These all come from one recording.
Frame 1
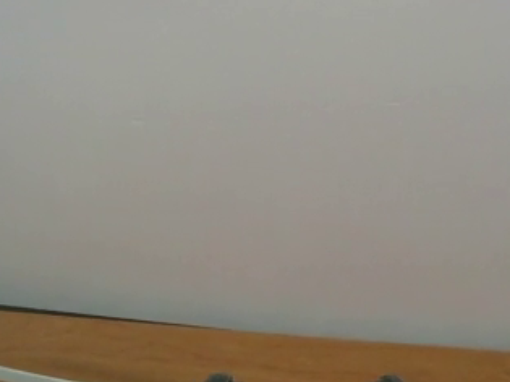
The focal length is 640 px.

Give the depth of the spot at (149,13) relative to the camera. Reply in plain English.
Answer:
Looking through the camera, the spot at (149,13) is about 47.1 centimeters away.
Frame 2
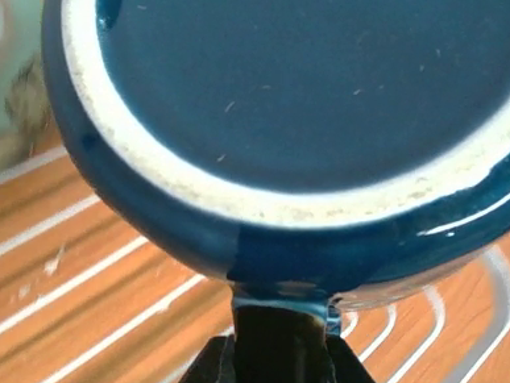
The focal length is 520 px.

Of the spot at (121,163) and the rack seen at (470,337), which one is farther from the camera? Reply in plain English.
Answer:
Between the rack seen at (470,337) and the spot at (121,163), the one lying at greater depth is the rack seen at (470,337).
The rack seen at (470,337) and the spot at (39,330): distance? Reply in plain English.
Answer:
The rack seen at (470,337) and the spot at (39,330) sit about 26.6 centimeters from each other.
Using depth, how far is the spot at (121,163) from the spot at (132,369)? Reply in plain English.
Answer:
The straight-line distance between the spot at (121,163) and the spot at (132,369) is 20.8 centimeters.
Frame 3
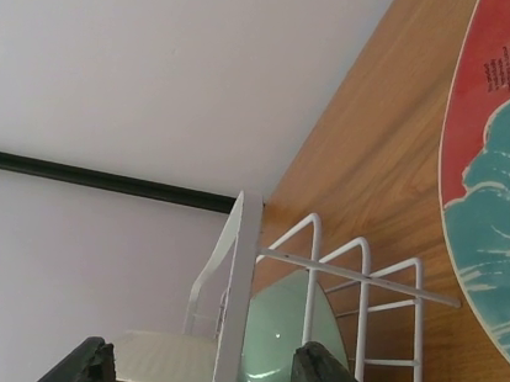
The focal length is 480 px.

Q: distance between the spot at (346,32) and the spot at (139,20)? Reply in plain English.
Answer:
Measured in 3D, the distance from the spot at (346,32) to the spot at (139,20) is 21.9 centimeters.
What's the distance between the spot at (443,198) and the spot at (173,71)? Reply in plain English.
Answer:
The spot at (173,71) lies at a distance from the spot at (443,198) of about 43.9 centimeters.
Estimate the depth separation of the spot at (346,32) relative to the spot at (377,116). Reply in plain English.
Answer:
The front-to-back separation from the spot at (377,116) back to the spot at (346,32) is 7.7 centimeters.
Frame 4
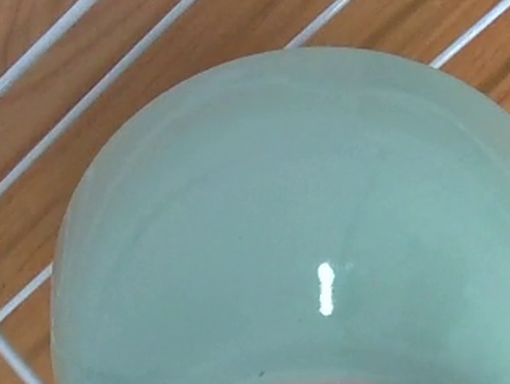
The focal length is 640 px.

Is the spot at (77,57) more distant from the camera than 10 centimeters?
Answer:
yes
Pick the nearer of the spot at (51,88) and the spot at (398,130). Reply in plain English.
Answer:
Measured from the camera, the closer of the spot at (51,88) and the spot at (398,130) is the spot at (398,130).
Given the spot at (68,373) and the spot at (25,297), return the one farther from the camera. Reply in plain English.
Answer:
When the spot at (68,373) and the spot at (25,297) are compared by camera distance, the farther is the spot at (25,297).
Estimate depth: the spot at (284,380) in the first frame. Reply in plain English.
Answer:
As far as I can tell, the spot at (284,380) in the first frame is 48.0 centimeters from the camera.
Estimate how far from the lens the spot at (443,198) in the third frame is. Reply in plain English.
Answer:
Measured from the camera, the spot at (443,198) in the third frame is 23.0 centimeters away.
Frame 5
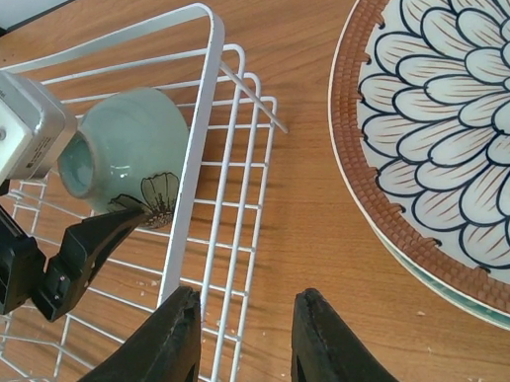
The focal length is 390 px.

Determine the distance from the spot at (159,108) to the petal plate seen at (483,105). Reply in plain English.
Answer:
The segment joining the spot at (159,108) and the petal plate seen at (483,105) has a length of 21.0 centimeters.
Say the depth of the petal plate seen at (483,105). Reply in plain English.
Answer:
In this image, the depth of the petal plate seen at (483,105) is roughly 18.4 centimeters.
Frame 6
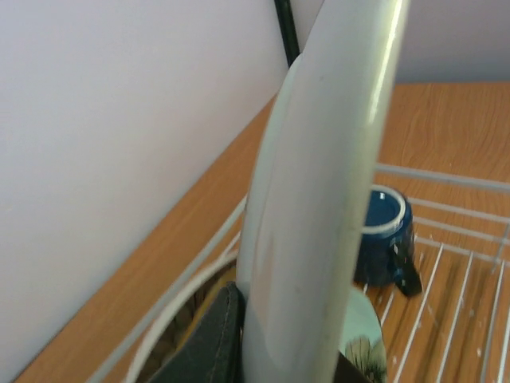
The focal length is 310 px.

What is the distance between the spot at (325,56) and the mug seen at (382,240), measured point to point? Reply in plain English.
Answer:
Between the spot at (325,56) and the mug seen at (382,240), the distance is 29.1 centimeters.
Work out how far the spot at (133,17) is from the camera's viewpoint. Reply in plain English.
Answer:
The spot at (133,17) appears at a camera distance of 49.9 centimeters.
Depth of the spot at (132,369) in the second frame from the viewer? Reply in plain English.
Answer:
The spot at (132,369) in the second frame sits 25.6 centimeters from the camera.
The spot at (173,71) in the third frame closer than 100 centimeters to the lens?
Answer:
yes
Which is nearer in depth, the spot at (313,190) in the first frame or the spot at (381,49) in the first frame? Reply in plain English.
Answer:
Measured from the camera, the closer of the spot at (313,190) in the first frame and the spot at (381,49) in the first frame is the spot at (381,49) in the first frame.
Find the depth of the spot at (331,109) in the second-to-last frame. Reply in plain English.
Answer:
The spot at (331,109) in the second-to-last frame sits 19.8 centimeters from the camera.
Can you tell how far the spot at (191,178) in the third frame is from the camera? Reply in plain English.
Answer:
Looking through the camera, the spot at (191,178) in the third frame is about 91.3 centimeters away.
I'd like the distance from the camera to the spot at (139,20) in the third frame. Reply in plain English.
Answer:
The estimated depth of the spot at (139,20) in the third frame from the camera is 51.5 centimeters.
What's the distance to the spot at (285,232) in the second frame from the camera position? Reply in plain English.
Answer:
Relative to the camera, the spot at (285,232) in the second frame sits at a depth of 6.7 centimeters.
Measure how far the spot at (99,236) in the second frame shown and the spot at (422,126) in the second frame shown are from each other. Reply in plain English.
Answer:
A string stretched from the spot at (99,236) in the second frame shown to the spot at (422,126) in the second frame shown would measure 22.7 centimeters.
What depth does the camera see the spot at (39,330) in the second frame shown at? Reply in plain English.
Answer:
The distance between the lens and the spot at (39,330) in the second frame shown is 24.6 centimeters.
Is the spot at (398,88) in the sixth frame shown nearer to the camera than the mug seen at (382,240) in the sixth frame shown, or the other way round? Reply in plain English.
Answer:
Comparing the mug seen at (382,240) in the sixth frame shown with the spot at (398,88) in the sixth frame shown, the nearer to the camera is the mug seen at (382,240) in the sixth frame shown.
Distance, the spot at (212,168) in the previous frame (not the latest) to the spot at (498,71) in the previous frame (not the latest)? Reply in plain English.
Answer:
The vector from the spot at (212,168) in the previous frame (not the latest) to the spot at (498,71) in the previous frame (not the latest) has a length of 21.4 centimeters.
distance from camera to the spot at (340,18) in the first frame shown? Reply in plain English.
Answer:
Along the camera's viewing axis, the spot at (340,18) in the first frame shown is 40.5 centimeters out.
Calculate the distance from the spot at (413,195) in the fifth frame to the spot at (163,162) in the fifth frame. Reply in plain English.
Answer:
The spot at (163,162) in the fifth frame lies at a distance from the spot at (413,195) in the fifth frame of about 17.1 centimeters.
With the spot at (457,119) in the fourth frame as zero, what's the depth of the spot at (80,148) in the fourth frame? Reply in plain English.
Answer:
The range offset of the spot at (80,148) in the fourth frame beyond the spot at (457,119) in the fourth frame is 11.2 centimeters.
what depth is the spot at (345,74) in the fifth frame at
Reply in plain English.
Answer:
The estimated depth of the spot at (345,74) in the fifth frame from the camera is 20.0 centimeters.
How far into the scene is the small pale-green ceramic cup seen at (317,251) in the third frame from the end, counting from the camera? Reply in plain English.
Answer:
The small pale-green ceramic cup seen at (317,251) in the third frame from the end lies at roughly 9.3 centimeters from the camera.
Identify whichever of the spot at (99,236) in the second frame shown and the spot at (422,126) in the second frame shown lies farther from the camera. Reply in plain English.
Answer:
Of the spot at (99,236) in the second frame shown and the spot at (422,126) in the second frame shown, the one farther from the camera is the spot at (99,236) in the second frame shown.
